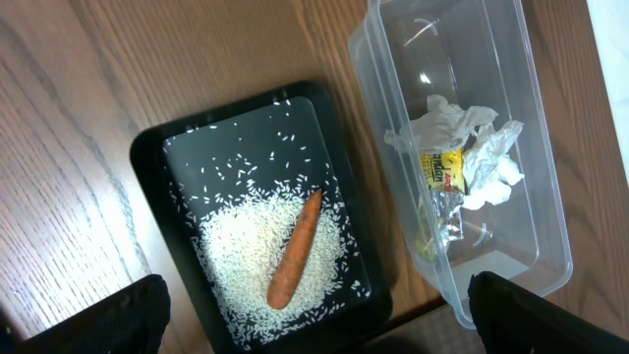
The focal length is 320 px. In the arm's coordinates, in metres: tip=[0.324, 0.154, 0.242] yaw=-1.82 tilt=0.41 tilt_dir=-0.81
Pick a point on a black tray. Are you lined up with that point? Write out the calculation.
Black tray: at (195, 142)
Spot straight below the gripper: (261, 182)
Gap right in the image ≈ -0.065 m
Gap up in the image ≈ 0.042 m
Image right, in the arm's axes = (cos(yaw), sin(yaw)) = (cos(-1.82), sin(-1.82)) = (-0.247, -0.969)
Image up, in the arm's axes = (-sin(yaw), cos(yaw)) = (0.969, -0.247)
Move = gap right × image right + gap up × image up = -0.065 × (-0.247, -0.969) + 0.042 × (0.969, -0.247) = (0.057, 0.053) m
Goal = tip + move = (0.324, 0.154) + (0.057, 0.053) = (0.381, 0.207) m
Distance to move = √(0.057² + 0.053²) = 0.078 m
Lined up (within 0.02 m)? 0.078 ≥ 0.02, so no
